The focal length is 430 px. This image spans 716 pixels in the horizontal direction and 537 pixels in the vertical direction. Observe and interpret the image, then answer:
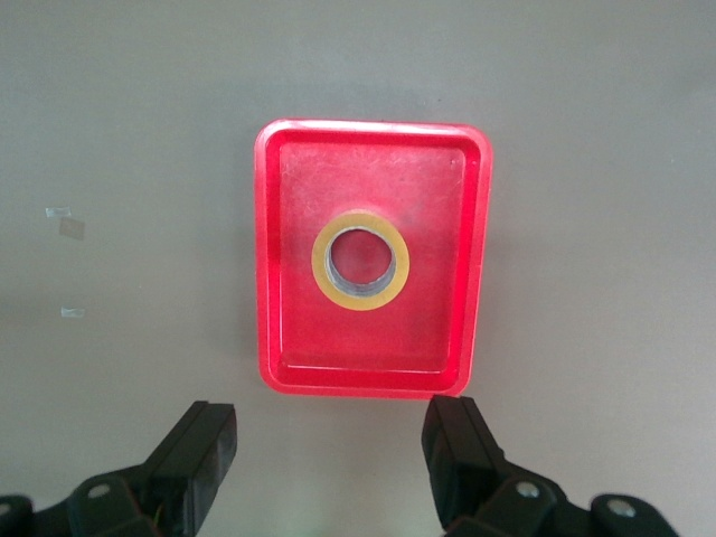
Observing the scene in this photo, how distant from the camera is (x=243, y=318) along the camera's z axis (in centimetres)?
55.9

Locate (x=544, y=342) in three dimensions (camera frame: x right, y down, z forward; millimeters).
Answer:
(237, 94, 557)

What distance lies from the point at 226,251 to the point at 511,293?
1.183 ft

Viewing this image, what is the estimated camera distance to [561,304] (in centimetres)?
54.4

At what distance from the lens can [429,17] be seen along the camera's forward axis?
47.0cm

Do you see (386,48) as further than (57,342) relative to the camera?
No

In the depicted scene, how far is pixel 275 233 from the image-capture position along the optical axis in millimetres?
520

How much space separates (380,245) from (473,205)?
11.9 cm

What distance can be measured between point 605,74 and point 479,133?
161 mm

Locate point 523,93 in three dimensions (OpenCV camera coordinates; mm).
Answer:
(183, -200, 486)

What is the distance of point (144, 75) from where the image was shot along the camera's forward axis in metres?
0.492

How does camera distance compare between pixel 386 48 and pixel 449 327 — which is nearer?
pixel 386 48

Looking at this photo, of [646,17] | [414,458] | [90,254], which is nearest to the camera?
[646,17]

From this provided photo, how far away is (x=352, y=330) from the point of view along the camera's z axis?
0.559 m

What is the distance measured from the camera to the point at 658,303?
0.540 metres

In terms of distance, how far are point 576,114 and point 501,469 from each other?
481mm

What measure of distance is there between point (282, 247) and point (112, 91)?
0.265m

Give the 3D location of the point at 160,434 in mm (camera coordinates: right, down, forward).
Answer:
(-282, 231, 604)

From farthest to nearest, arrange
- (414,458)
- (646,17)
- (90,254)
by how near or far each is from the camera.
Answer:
(414,458)
(90,254)
(646,17)

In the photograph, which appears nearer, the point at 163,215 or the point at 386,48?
the point at 386,48

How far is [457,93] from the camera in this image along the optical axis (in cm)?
48.8

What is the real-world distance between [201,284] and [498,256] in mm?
373

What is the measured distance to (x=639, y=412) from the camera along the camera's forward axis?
577 mm
